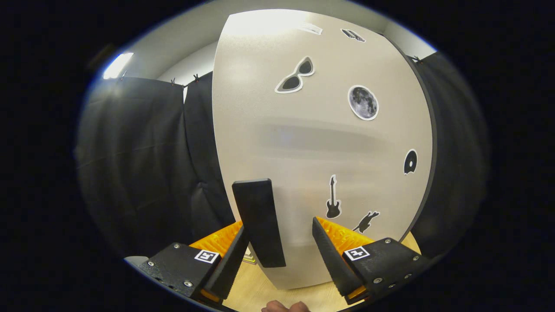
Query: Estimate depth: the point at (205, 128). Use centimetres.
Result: 104.7
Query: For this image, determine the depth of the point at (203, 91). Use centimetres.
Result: 100.7
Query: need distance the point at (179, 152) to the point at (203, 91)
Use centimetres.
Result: 68.3
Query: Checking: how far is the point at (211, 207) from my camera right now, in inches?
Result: 46.4
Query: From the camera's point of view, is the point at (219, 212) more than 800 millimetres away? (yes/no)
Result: Yes.
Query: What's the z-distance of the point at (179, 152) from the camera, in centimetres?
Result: 106.3
